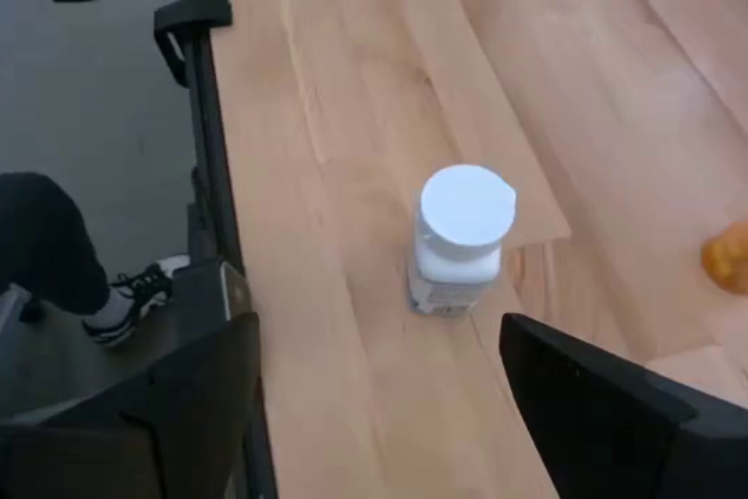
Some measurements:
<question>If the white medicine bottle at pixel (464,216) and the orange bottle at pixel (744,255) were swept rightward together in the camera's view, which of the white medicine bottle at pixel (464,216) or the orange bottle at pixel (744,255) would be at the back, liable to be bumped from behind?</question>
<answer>The white medicine bottle</answer>
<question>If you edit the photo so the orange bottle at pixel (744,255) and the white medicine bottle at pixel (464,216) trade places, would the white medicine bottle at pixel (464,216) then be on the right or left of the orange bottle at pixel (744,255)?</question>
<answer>Right</answer>
